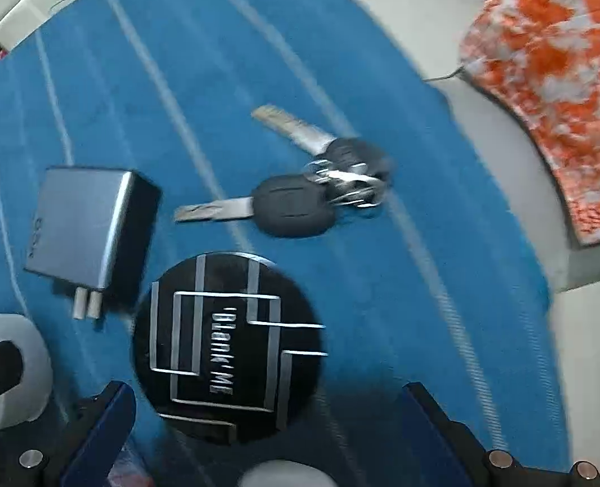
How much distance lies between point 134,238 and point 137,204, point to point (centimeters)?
1.6 cm
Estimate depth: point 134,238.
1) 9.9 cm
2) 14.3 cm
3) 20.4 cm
2)
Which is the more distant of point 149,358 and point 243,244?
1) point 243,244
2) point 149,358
1)
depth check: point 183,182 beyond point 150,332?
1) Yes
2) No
1)
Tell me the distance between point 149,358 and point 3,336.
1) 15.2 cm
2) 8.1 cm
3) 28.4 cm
2)
